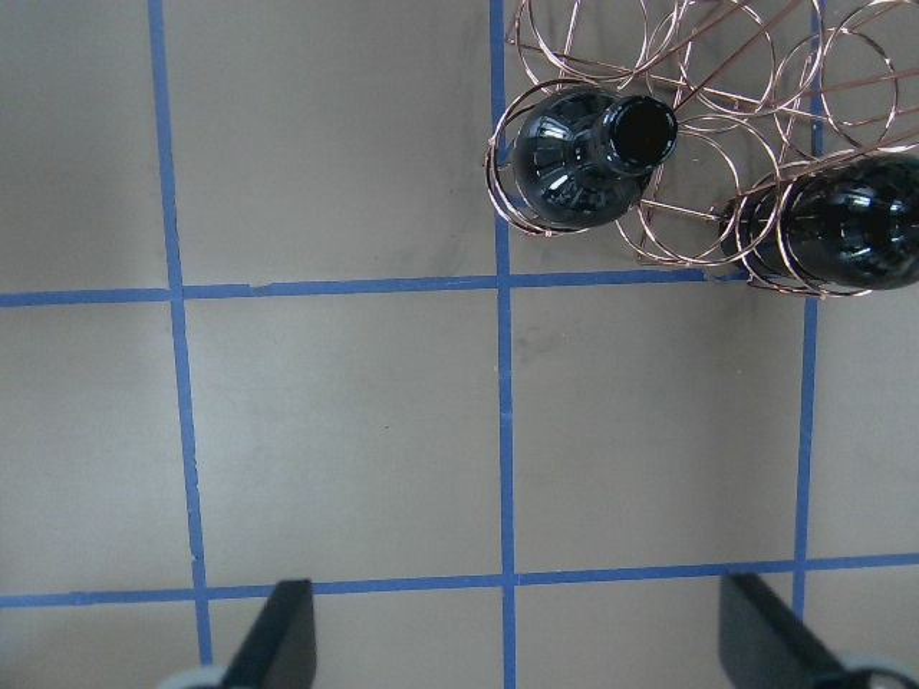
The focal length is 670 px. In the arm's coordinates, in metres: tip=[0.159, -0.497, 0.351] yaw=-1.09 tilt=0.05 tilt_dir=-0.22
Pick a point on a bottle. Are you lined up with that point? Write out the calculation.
Bottle: at (579, 157)
Spot straight below the gripper: (464, 387)
Error right in the picture ≈ 0.051 m
Error up in the picture ≈ 0.132 m
Picture right, in the arm's axes = (cos(yaw), sin(yaw)) = (cos(-1.09), sin(-1.09)) = (0.462, -0.887)
Picture up, in the arm's axes = (-sin(yaw), cos(yaw)) = (0.887, 0.462)
Move = error right * picture right + error up * picture up = 0.051 * (0.462, -0.887) + 0.132 * (0.887, 0.462) = (0.141, 0.016) m
Target = tip + move = (0.159, -0.497) + (0.141, 0.016) = (0.300, -0.481) m
Distance to move = sqrt(0.141^2 + 0.016^2) = 0.142 m
Lined up (within 0.02 m)? 0.142 >= 0.02, so no
